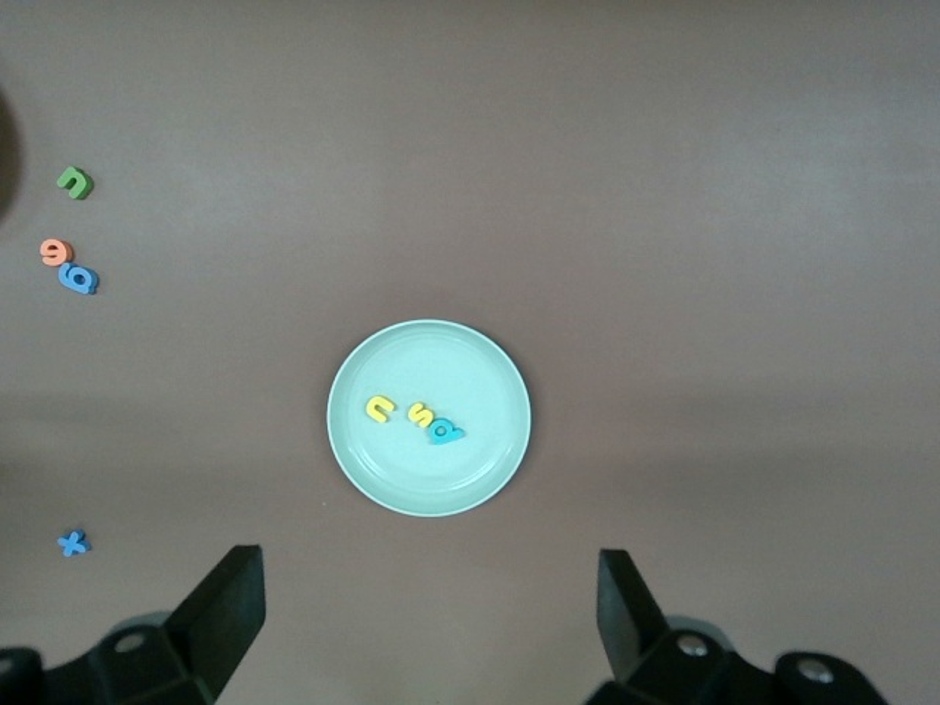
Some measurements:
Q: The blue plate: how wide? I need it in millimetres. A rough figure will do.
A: The blue plate: about 199 mm.
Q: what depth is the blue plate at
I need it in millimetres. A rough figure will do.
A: 583 mm.
